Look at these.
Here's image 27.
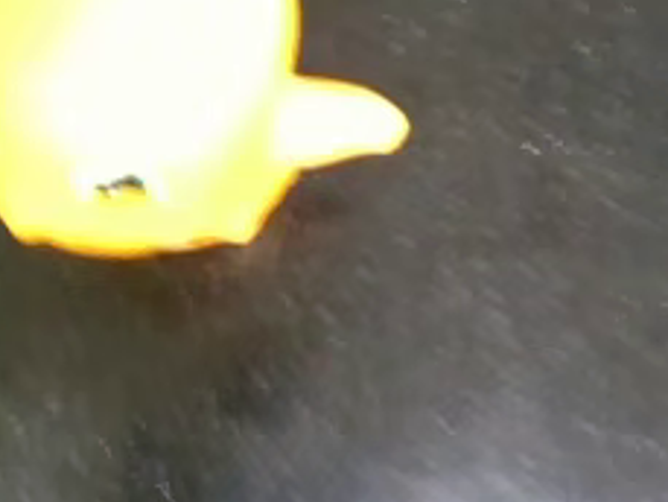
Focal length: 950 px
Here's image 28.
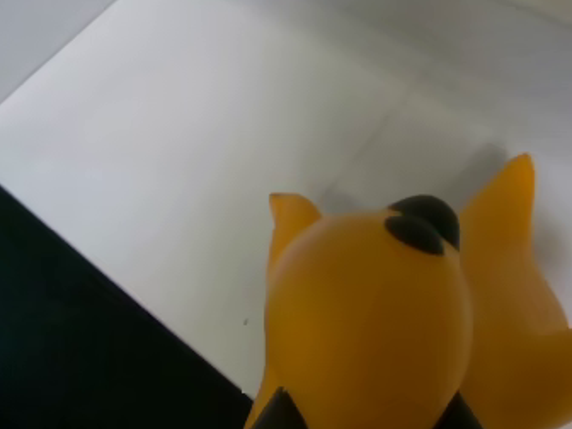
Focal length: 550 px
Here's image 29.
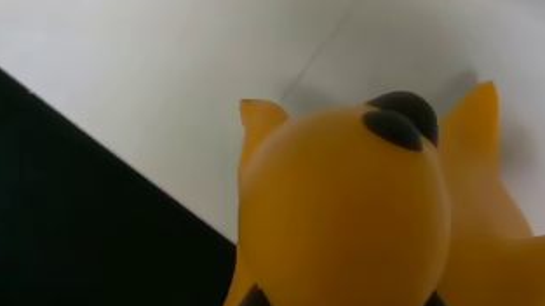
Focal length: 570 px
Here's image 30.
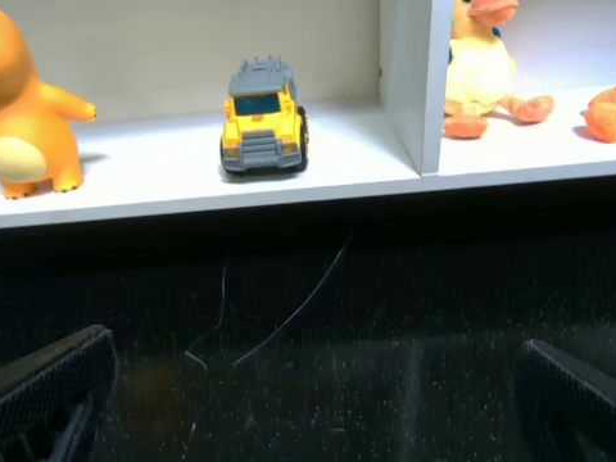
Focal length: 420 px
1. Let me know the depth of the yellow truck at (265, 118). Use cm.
Approx. 30.8 centimeters.
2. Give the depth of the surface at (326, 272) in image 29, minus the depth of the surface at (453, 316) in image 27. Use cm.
-20.2 centimeters.
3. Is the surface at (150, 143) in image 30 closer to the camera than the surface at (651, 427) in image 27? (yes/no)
No.
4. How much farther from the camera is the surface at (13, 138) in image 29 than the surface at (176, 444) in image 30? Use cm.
10.4 centimeters.
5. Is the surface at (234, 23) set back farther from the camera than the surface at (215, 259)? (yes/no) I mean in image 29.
No.
